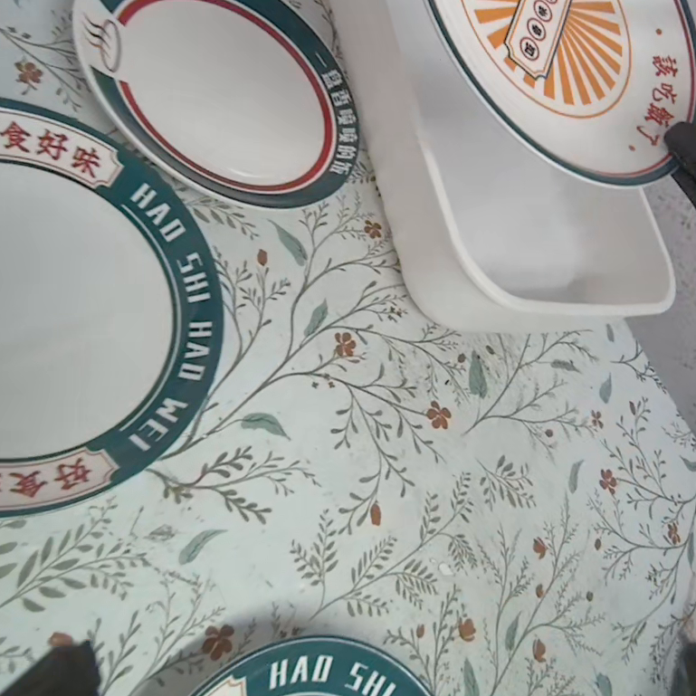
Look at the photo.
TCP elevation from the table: 198 mm.
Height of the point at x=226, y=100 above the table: 0 mm.
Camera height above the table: 286 mm.
